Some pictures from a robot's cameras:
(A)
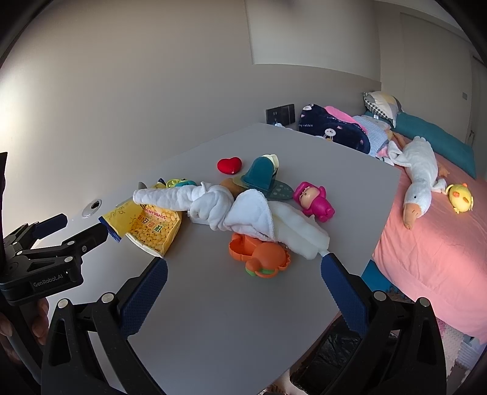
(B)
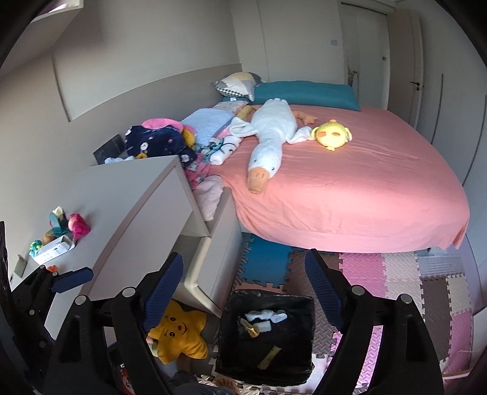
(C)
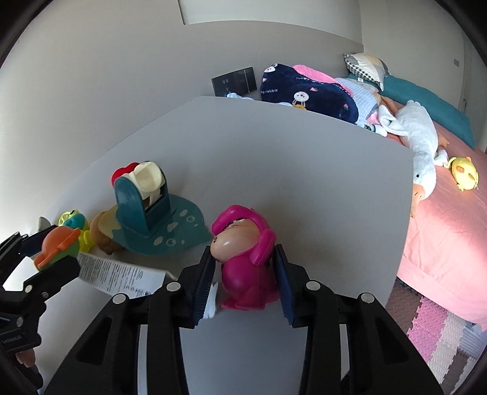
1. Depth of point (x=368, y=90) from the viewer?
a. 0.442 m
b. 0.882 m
b. 0.882 m
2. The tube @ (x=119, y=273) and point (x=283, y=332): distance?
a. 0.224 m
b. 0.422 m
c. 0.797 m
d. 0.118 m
d. 0.118 m
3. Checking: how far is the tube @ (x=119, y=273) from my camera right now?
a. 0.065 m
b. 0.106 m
b. 0.106 m
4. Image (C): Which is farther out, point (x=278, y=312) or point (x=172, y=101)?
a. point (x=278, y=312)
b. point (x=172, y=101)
b. point (x=172, y=101)
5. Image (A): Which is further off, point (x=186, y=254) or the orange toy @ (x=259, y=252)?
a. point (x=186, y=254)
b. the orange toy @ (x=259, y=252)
a. point (x=186, y=254)
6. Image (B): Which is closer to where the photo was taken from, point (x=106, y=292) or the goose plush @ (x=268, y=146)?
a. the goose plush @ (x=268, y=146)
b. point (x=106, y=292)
b. point (x=106, y=292)
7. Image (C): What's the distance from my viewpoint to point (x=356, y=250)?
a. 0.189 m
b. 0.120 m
b. 0.120 m
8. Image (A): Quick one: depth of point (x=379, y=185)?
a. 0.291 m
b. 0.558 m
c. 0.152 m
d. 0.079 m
a. 0.291 m
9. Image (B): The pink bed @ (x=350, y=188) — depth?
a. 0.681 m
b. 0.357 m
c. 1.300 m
a. 0.681 m
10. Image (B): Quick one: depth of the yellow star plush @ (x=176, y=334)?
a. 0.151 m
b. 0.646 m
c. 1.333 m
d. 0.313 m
b. 0.646 m
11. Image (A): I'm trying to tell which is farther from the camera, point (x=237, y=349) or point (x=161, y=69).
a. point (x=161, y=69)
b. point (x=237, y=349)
a. point (x=161, y=69)
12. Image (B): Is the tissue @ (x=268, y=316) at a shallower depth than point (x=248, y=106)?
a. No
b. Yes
b. Yes
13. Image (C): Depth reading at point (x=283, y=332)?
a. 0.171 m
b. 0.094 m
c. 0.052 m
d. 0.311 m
b. 0.094 m
